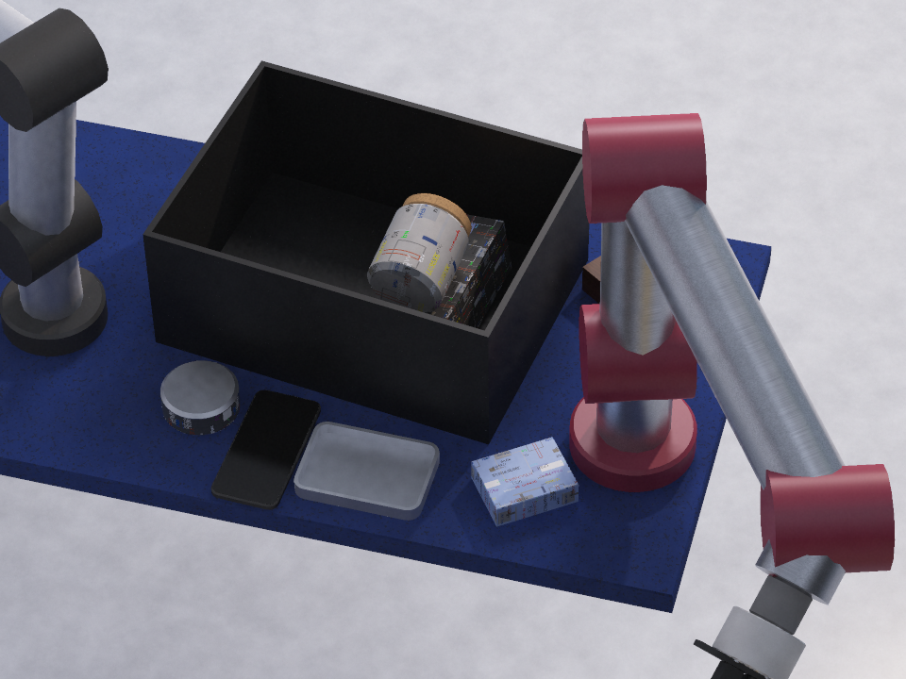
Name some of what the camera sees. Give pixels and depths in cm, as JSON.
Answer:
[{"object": "box", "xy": [525, 481], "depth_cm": 319.3}, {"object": "can", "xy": [200, 398], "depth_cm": 326.9}]

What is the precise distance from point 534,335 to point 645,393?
0.755 ft

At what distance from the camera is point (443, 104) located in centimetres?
466.6

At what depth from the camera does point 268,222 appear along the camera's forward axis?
3497 mm

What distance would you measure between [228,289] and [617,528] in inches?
19.28

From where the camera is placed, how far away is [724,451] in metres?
4.18

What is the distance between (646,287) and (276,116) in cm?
62.6

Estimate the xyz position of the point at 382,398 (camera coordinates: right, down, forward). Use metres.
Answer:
(-0.076, 0.064, 3.283)

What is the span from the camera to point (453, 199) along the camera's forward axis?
3.46 meters

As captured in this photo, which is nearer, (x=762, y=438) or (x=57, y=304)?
(x=762, y=438)

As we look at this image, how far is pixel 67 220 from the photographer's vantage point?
10.667 feet

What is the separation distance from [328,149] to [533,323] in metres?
0.36

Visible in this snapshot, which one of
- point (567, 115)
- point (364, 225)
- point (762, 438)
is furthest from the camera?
point (567, 115)

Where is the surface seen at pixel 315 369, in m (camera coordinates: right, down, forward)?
(-0.149, 0.032, 3.294)

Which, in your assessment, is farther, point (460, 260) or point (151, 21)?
point (151, 21)

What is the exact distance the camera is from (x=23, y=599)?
401.7 centimetres

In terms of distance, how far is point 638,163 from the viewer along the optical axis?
293.8 centimetres

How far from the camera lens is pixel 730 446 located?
4.19 meters
